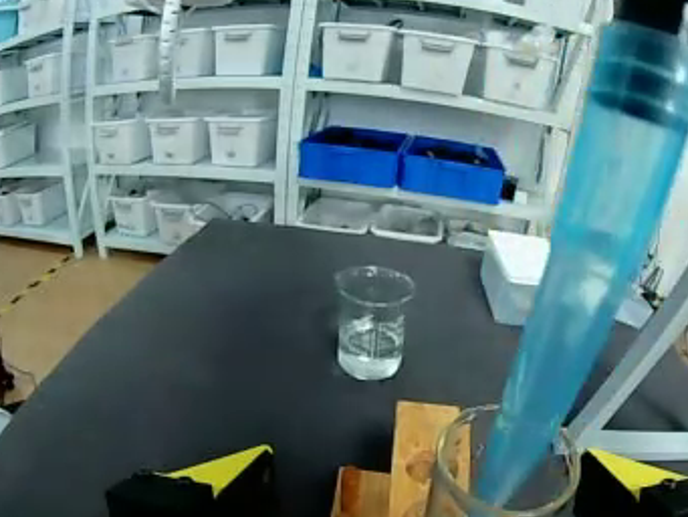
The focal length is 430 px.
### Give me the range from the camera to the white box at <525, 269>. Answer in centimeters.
44.0 cm.

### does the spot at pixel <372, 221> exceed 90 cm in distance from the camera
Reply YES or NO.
YES.

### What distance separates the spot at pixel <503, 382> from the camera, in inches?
14.3 in.

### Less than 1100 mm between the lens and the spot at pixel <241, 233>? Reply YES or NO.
YES.

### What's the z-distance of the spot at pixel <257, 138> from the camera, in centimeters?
184.2 cm.

